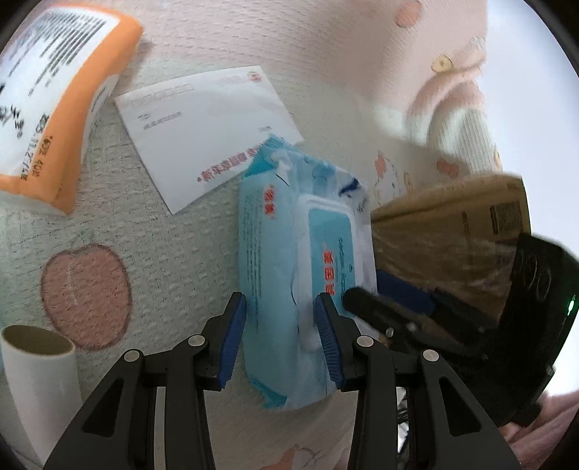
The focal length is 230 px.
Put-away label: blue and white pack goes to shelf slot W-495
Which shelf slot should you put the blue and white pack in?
W-495
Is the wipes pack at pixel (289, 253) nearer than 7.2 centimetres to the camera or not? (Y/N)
N
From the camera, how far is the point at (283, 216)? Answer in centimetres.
12.5 centimetres
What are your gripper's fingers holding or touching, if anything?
They are at the blue and white plastic pack
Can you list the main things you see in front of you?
A blue and white plastic pack, a white packet, an orange and white item, a white cylindrical object and a patterned cloth
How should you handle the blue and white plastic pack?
Grip it gently so the soft wrapping isn't crushed or torn
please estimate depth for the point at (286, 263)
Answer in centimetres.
12.2 centimetres
